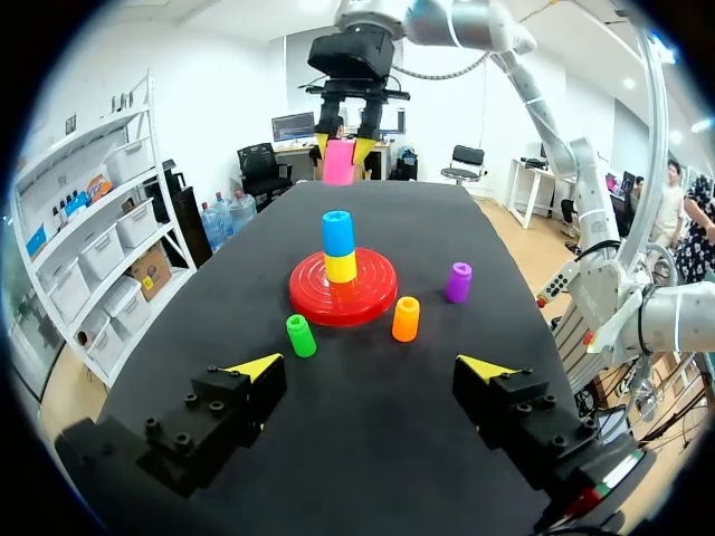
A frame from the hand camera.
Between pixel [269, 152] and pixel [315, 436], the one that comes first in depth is pixel [315, 436].
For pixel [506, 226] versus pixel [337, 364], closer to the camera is pixel [337, 364].
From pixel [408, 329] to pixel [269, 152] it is 105 inches.
